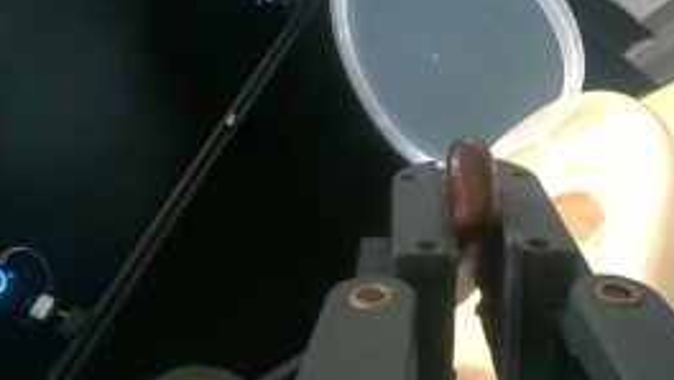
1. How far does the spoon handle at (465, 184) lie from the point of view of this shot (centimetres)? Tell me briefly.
The spoon handle at (465, 184) is at a depth of 9.0 centimetres.
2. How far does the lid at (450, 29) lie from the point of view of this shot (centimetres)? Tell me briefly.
The lid at (450, 29) is at a depth of 24.9 centimetres.
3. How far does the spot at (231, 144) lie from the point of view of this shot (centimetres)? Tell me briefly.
The spot at (231, 144) is at a depth of 128.4 centimetres.
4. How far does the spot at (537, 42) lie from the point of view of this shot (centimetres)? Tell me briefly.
The spot at (537, 42) is at a depth of 20.9 centimetres.
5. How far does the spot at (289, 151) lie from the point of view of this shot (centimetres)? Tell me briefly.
The spot at (289, 151) is at a depth of 132.8 centimetres.
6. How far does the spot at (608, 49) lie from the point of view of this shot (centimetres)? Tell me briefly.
The spot at (608, 49) is at a depth of 161.3 centimetres.
